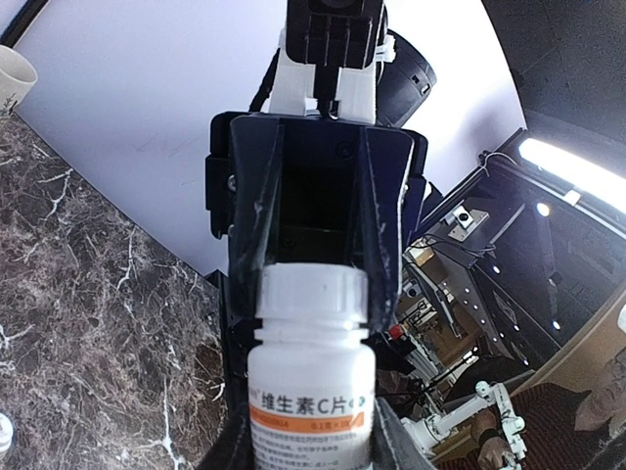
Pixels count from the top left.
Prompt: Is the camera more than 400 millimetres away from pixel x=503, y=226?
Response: Yes.

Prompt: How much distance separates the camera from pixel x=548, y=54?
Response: 2131 millimetres.

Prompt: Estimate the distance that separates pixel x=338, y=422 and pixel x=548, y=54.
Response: 3417 millimetres.

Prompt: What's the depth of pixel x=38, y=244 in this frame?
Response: 354 millimetres.

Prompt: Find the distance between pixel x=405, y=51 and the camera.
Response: 184 millimetres.

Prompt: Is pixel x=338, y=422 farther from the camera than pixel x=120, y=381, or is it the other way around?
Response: Pixel x=120, y=381.

